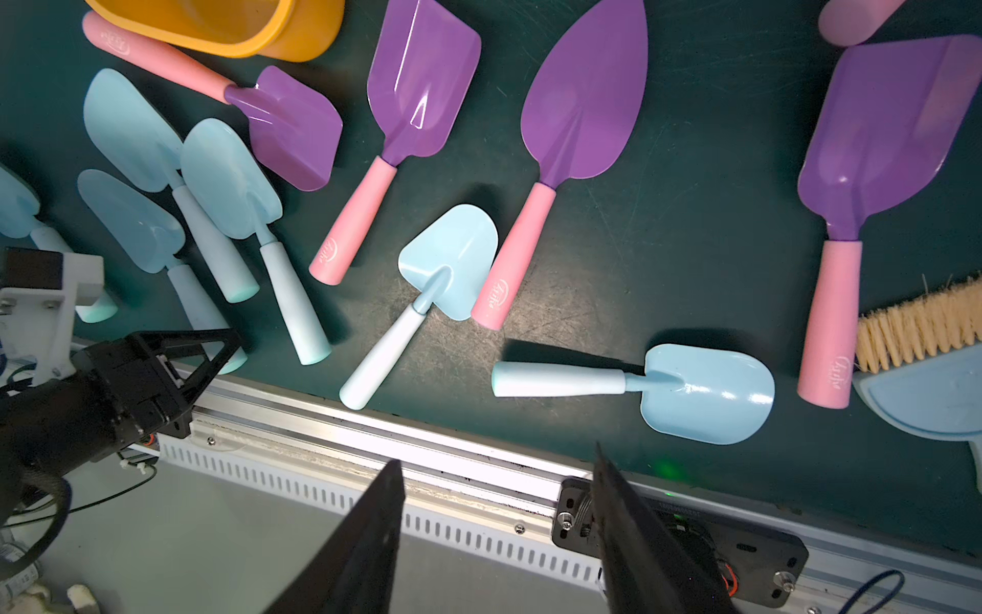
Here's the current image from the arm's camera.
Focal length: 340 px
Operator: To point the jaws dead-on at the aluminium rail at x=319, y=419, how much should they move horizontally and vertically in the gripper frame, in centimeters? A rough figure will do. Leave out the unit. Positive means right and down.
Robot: [-18, 18]
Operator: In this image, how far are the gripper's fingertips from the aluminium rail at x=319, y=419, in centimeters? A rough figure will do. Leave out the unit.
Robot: 32
